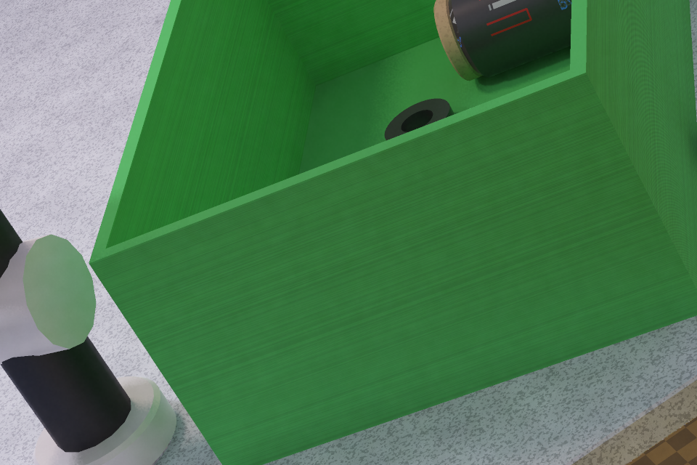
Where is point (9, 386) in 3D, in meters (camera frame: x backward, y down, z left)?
(-2.175, 0.139, 0.306)

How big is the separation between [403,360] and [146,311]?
196 mm

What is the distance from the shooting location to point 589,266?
1744mm

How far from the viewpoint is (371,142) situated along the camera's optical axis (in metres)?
2.214

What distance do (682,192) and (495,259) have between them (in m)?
0.170

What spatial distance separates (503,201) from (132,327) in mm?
303

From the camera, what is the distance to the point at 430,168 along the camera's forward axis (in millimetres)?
1709

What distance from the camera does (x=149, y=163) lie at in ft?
6.296

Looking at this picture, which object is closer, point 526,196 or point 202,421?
point 526,196

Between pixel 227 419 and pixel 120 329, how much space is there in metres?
0.333

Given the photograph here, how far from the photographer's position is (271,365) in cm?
182.0

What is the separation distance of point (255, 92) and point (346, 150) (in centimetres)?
10.2

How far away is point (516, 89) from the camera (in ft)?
7.099

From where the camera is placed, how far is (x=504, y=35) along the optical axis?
2.144m

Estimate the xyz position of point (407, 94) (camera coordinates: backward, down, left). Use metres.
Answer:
(-2.258, -0.130, -0.055)

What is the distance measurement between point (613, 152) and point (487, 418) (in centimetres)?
23.0

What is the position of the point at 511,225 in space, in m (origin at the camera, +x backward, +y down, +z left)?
(-1.731, -0.005, -0.117)

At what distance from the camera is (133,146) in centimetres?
191.0

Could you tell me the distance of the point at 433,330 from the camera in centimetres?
178.9

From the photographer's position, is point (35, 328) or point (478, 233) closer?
point (478, 233)
